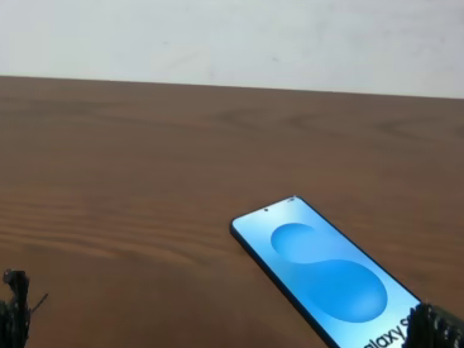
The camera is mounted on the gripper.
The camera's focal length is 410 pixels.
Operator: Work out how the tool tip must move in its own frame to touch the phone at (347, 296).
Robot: right: 91 millimeters, down: 123 millimeters, forward: 145 millimeters
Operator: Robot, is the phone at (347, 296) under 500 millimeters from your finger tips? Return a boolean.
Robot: true
